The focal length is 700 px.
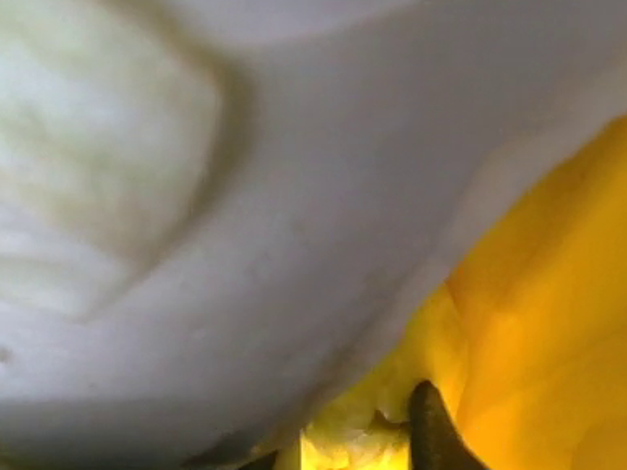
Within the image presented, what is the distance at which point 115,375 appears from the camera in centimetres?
7.7

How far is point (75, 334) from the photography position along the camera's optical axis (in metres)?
0.07

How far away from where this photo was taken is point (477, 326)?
0.463ft

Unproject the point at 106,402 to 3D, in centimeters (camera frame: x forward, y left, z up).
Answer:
(7.8, 2.2, -1.8)

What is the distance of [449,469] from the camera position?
9.0 cm

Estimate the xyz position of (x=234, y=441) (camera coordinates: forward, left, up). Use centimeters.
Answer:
(9.4, 1.0, -2.8)

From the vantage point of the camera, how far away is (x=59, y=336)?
0.07 m

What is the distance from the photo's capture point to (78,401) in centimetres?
7.7

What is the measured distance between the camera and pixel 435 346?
0.14 metres

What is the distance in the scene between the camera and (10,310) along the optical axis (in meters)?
0.07

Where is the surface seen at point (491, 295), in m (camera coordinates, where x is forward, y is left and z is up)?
(0.139, -0.036, -0.012)

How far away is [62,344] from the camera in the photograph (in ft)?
0.24
